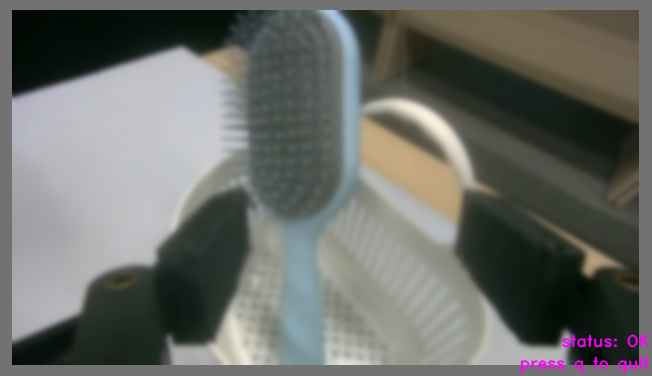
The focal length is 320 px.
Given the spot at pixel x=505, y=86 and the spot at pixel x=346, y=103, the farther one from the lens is the spot at pixel x=505, y=86.
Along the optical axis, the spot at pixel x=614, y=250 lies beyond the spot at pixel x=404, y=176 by 861 mm.
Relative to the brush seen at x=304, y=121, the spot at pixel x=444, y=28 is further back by 1286 mm.
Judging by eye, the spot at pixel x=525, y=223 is 77 mm from the camera.
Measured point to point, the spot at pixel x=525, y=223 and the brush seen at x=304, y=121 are 102 mm apart.
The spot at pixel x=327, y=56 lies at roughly 139 mm from the camera.
